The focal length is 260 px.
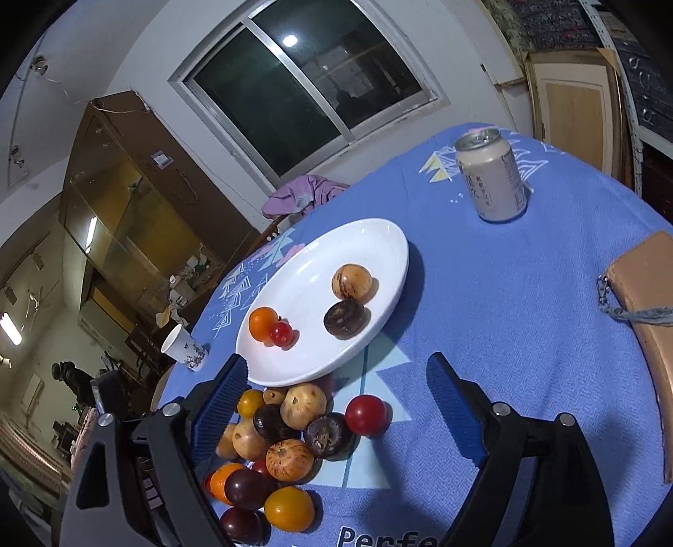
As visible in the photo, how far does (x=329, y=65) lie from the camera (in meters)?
1.031

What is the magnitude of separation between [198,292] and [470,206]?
4.648ft

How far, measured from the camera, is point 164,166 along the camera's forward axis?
1072mm

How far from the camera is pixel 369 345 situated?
0.243 meters

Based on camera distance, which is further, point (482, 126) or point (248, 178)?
point (248, 178)

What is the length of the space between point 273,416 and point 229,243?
53.26 inches

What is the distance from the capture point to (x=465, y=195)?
12.16 inches

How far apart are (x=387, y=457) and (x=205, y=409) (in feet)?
0.457

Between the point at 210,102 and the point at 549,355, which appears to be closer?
the point at 549,355

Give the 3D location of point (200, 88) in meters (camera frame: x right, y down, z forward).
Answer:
(-0.872, -1.248, 1.097)

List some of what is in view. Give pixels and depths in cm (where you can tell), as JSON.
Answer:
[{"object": "tan wallet", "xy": [648, 320]}, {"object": "red fruit", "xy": [366, 415], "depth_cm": 16.4}]

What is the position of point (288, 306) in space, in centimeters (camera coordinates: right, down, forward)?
(-7.3, 2.8, 37.9)

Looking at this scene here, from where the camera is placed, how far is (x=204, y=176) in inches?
52.84

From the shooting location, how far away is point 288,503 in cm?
13.1

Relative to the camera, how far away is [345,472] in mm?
161

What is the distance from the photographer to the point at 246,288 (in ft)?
1.929

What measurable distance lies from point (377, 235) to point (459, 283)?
14.2cm

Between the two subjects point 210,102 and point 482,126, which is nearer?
point 482,126
